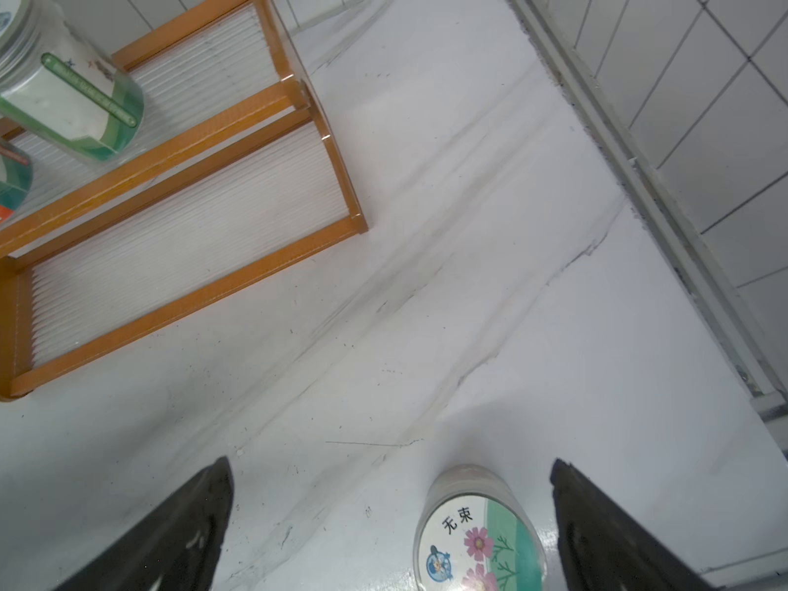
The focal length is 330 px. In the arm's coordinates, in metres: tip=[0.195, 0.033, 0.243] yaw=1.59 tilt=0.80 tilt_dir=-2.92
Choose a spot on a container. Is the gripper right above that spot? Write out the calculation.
Container: pixel (479, 531)
Where the gripper would land: (439, 435)
Offset right in the image ≈ 0.029 m
Offset up in the image ≈ -0.048 m
Image right, in the arm's axes = (cos(yaw), sin(yaw)) = (cos(1.59), sin(1.59)) = (-0.019, 1.000)
Image up, in the arm's axes = (-sin(yaw), cos(yaw)) = (-1.000, -0.019)
Move = offset right * image right + offset up * image up = 0.029 * (-0.019, 1.000) + (-0.048) * (-1.000, -0.019) = (0.047, 0.030) m
New position = tip + move = (0.195, 0.033) + (0.047, 0.030) = (0.242, 0.063) m
Length of the move = sqrt(0.047^2 + 0.030^2) = 0.056 m
Lined up (within 0.02 m)? 0.056 >= 0.02, so no
